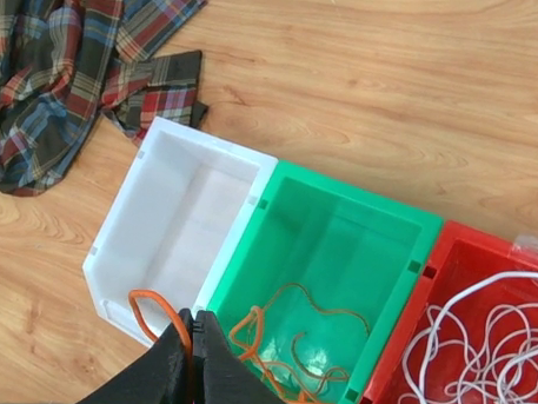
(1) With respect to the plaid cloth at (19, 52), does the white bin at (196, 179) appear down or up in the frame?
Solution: Down.
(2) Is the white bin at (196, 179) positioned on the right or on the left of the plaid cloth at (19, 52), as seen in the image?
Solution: Right.
